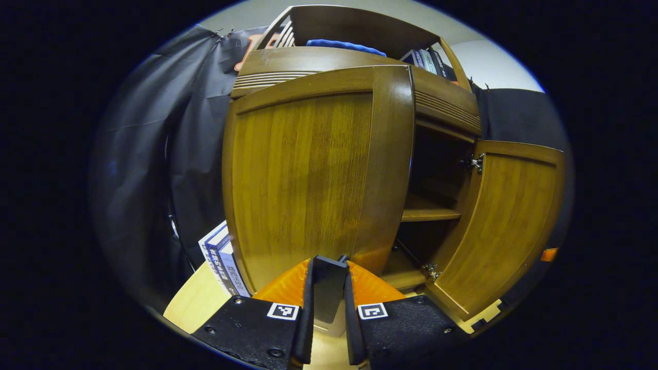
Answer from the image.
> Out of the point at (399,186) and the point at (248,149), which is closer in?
point at (399,186)
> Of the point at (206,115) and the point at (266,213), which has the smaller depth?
point at (266,213)
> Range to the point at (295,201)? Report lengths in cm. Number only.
18.5
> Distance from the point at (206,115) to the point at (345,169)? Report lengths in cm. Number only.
65.4
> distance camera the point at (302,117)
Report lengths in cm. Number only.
16.2
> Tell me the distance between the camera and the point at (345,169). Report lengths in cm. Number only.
15.2
